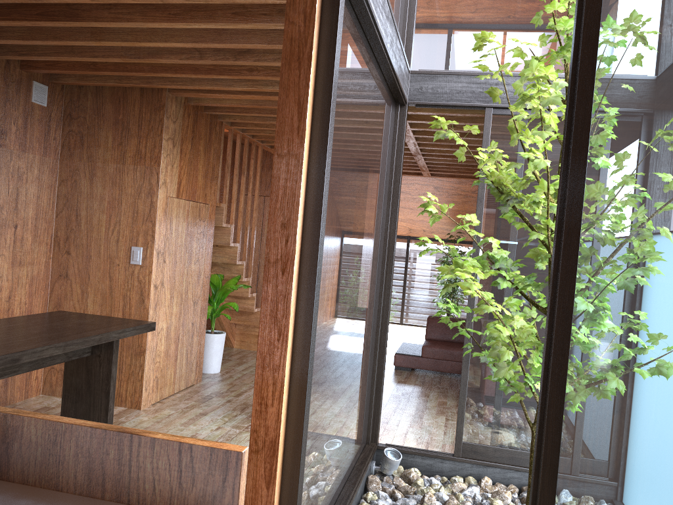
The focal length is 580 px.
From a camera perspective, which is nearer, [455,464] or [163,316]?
[455,464]

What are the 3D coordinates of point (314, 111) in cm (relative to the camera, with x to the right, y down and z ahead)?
(-10, -46, 186)

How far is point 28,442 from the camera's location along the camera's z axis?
3.69 feet

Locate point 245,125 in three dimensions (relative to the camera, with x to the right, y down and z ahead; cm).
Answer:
(-91, -118, 527)

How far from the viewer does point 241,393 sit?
4880 mm

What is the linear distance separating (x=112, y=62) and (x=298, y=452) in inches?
117

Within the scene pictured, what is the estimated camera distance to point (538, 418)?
5.72 feet

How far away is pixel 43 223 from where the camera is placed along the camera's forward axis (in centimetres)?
423

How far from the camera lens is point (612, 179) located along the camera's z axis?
1667 mm

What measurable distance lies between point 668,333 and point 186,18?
2.40 m

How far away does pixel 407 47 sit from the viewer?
3829 mm

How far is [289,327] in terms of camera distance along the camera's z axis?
1.82m

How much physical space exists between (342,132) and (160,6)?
46.6 inches

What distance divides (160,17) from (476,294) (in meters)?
1.96

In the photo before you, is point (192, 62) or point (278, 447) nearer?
point (278, 447)

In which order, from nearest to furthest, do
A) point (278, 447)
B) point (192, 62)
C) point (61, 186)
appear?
point (278, 447) < point (192, 62) < point (61, 186)

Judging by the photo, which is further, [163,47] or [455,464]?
[455,464]

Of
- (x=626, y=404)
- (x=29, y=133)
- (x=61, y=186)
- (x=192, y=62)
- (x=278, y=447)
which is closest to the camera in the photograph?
(x=626, y=404)

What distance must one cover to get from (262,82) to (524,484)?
122 inches

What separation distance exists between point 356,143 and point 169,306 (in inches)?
97.2

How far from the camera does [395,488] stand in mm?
3672

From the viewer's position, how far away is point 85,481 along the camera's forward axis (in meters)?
1.10

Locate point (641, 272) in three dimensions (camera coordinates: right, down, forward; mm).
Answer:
(839, 47, 1653)
